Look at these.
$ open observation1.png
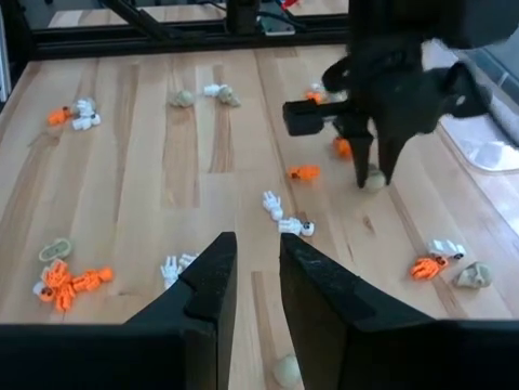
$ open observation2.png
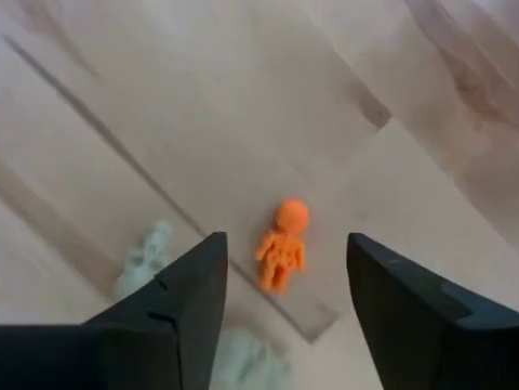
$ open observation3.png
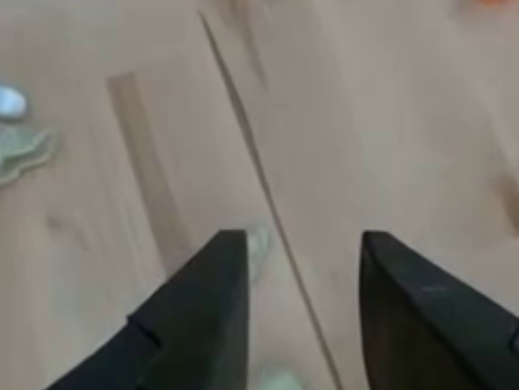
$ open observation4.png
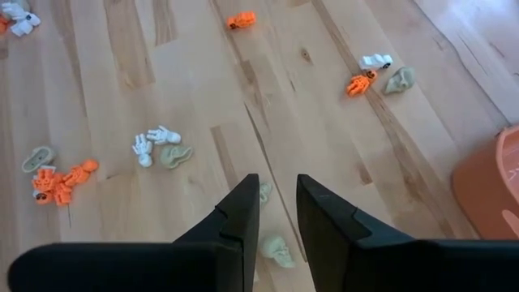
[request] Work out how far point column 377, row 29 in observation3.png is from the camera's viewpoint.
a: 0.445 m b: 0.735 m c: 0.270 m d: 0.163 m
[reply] c
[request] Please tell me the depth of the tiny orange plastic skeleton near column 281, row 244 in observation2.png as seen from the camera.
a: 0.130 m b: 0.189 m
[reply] a
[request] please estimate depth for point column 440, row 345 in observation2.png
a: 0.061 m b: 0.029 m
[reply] a
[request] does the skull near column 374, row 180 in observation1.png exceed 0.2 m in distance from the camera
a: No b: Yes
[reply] b
